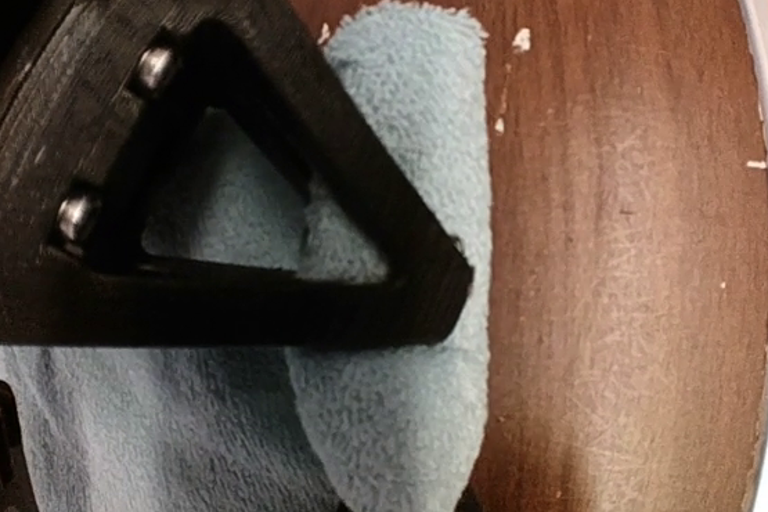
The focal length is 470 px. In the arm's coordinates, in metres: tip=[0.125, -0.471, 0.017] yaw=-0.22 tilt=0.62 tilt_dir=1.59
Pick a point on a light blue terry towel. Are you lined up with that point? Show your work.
Light blue terry towel: at (169, 454)
Going straight down, the gripper lands at: (409, 485)
Offset right in the picture: about -0.064 m
Offset up in the picture: about -0.001 m
Picture right, in the arm's axes = (cos(yaw), sin(yaw)) = (cos(-0.22), sin(-0.22)) = (0.976, -0.218)
Picture up, in the arm's axes = (-sin(yaw), cos(yaw)) = (0.218, 0.976)
Move = offset right * picture right + offset up * picture up = -0.064 * (0.976, -0.218) + (-0.001) * (0.218, 0.976) = (-0.063, 0.013) m
New position = tip + move = (0.125, -0.471) + (-0.063, 0.013) = (0.062, -0.458) m
Length of the move = sqrt((-0.063)^2 + 0.013^2) = 0.064 m
Lined up (within 0.02 m)? 0.064 >= 0.02, so no
